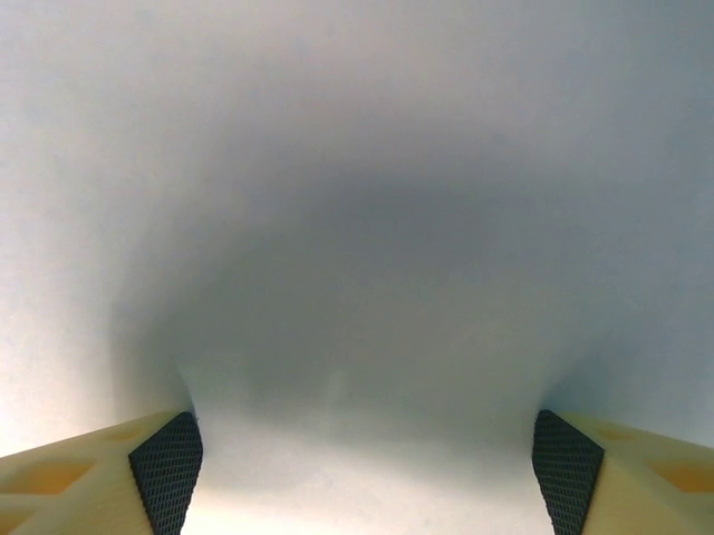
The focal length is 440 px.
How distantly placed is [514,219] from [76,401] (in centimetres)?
9.6

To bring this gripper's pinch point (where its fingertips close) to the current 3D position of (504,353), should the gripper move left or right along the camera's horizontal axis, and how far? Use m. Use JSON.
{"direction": "right", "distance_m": 0.028}

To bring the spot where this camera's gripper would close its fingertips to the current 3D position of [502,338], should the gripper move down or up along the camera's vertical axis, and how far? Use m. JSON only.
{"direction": "up", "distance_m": 0.021}

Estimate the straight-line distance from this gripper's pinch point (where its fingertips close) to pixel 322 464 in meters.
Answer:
0.012

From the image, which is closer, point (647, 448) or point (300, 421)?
point (647, 448)

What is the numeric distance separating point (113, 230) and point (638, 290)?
0.333 feet

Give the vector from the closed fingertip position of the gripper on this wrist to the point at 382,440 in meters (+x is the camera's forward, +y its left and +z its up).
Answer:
(0.001, -0.004, -0.002)

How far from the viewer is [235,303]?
0.085m

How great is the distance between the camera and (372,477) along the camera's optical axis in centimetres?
9.6

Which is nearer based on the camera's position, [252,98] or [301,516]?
[252,98]

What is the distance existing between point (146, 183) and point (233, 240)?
18mm

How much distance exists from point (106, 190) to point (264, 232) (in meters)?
0.030

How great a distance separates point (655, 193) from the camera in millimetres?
79

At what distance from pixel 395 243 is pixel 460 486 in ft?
0.188

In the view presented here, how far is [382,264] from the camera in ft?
0.273

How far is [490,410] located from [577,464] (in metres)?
0.020

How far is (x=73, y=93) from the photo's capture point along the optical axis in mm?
75

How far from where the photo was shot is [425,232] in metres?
0.081

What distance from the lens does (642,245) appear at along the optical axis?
0.269ft

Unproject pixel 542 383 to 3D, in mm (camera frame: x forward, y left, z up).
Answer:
(90, -38, -23)

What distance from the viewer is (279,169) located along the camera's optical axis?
0.078 m

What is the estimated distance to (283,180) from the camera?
7.9 cm

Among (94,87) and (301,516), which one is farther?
(301,516)

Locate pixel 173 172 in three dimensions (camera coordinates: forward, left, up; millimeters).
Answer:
(79, 33, 18)

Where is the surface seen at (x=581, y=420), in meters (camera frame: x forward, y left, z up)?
(0.082, -0.042, -0.028)
